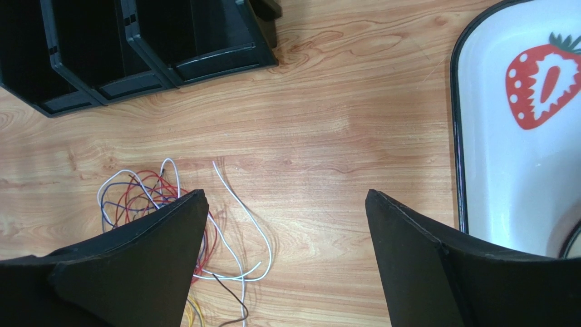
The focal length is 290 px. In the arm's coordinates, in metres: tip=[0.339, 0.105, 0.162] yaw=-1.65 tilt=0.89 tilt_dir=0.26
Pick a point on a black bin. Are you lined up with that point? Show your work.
Black bin: at (31, 81)
Spot straight below the gripper: (345, 171)
Offset right in the picture: about -0.411 m
Offset up in the picture: about 0.115 m
Picture right, in the arm's axes = (cos(yaw), sin(yaw)) = (cos(-1.65), sin(-1.65)) = (-0.079, -0.997)
Picture up, in the arm's axes = (-sin(yaw), cos(yaw)) = (0.997, -0.079)
Move = offset right * picture right + offset up * picture up = -0.411 * (-0.079, -0.997) + 0.115 * (0.997, -0.079) = (0.147, 0.401) m
New position = tip + move = (0.339, 0.105) + (0.147, 0.401) = (0.486, 0.506) m
Length of the move = sqrt(0.147^2 + 0.401^2) = 0.427 m
Lined up (within 0.02 m)? 0.427 >= 0.02, so no
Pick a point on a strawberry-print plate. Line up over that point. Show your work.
Strawberry-print plate: at (515, 66)
Spot straight below the gripper: (345, 171)
Offset right in the picture: about 0.129 m
Offset up in the picture: about 0.082 m
Picture right, in the arm's axes = (cos(yaw), sin(yaw)) = (cos(-1.65), sin(-1.65)) = (-0.079, -0.997)
Picture up, in the arm's axes = (-sin(yaw), cos(yaw)) = (0.997, -0.079)
Move = offset right * picture right + offset up * picture up = 0.129 * (-0.079, -0.997) + 0.082 * (0.997, -0.079) = (0.072, -0.135) m
New position = tip + move = (0.339, 0.105) + (0.072, -0.135) = (0.411, -0.030) m
Length of the move = sqrt(0.072^2 + (-0.135)^2) = 0.153 m
Already lined up (within 0.02 m)? 0.153 >= 0.02, so no
